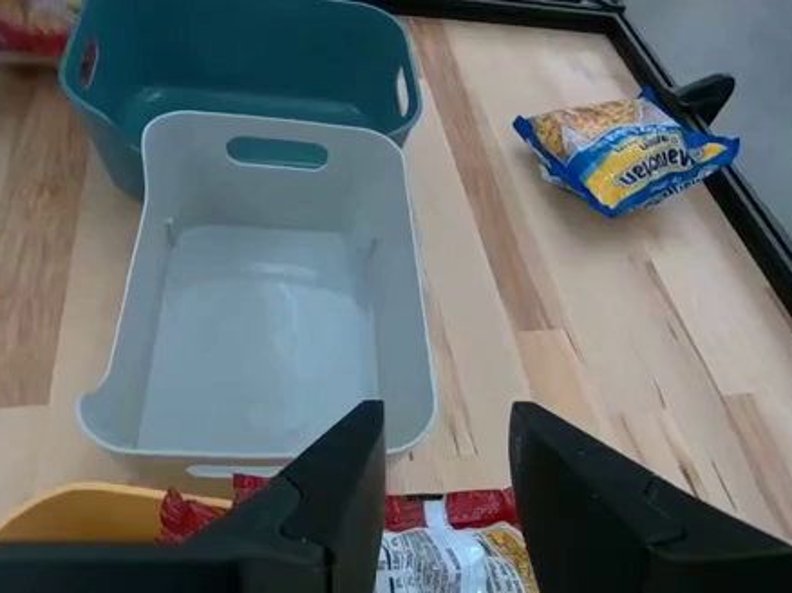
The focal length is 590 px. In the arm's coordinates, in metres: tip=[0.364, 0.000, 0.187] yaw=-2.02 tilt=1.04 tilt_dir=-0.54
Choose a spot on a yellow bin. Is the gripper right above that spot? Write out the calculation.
Yellow bin: pixel (93, 510)
Going straight down, the gripper lands at: (389, 557)
Offset right in the image: about -0.099 m
Offset up in the image: about 0.022 m
Image right, in the arm's axes = (cos(yaw), sin(yaw)) = (cos(-2.02), sin(-2.02)) = (-0.434, -0.901)
Image up, in the arm's axes = (-sin(yaw), cos(yaw)) = (0.901, -0.434)
Move = offset right * image right + offset up * image up = -0.099 * (-0.434, -0.901) + 0.022 * (0.901, -0.434) = (0.063, 0.080) m
New position = tip + move = (0.364, 0.000) + (0.063, 0.080) = (0.427, 0.080) m
Distance to move = sqrt(0.063^2 + 0.080^2) = 0.102 m
Lined up (within 0.02 m)? 0.102 >= 0.02, so no
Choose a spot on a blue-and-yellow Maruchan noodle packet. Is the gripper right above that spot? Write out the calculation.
Blue-and-yellow Maruchan noodle packet: pixel (621, 154)
Going straight down, the gripper lands at: (389, 557)
Offset right in the image: about 0.176 m
Offset up in the image: about 0.310 m
Image right, in the arm's axes = (cos(yaw), sin(yaw)) = (cos(-2.02), sin(-2.02)) = (-0.434, -0.901)
Image up, in the arm's axes = (-sin(yaw), cos(yaw)) = (0.901, -0.434)
Move = offset right * image right + offset up * image up = 0.176 * (-0.434, -0.901) + 0.310 * (0.901, -0.434) = (0.203, -0.293) m
New position = tip + move = (0.364, 0.000) + (0.203, -0.293) = (0.567, -0.293) m
Distance to move = sqrt(0.203^2 + (-0.293)^2) = 0.356 m
Lined up (within 0.02 m)? 0.356 >= 0.02, so no
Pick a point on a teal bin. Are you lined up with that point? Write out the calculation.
Teal bin: pixel (282, 58)
Going straight down, the gripper lands at: (389, 557)
Offset right in the image: about -0.074 m
Offset up in the image: about 0.356 m
Image right, in the arm's axes = (cos(yaw), sin(yaw)) = (cos(-2.02), sin(-2.02)) = (-0.434, -0.901)
Image up, in the arm's axes = (-sin(yaw), cos(yaw)) = (0.901, -0.434)
Move = offset right * image right + offset up * image up = -0.074 * (-0.434, -0.901) + 0.356 * (0.901, -0.434) = (0.353, -0.088) m
New position = tip + move = (0.364, 0.000) + (0.353, -0.088) = (0.717, -0.088) m
Distance to move = sqrt(0.353^2 + (-0.088)^2) = 0.364 m
Lined up (within 0.02 m)? 0.364 >= 0.02, so no
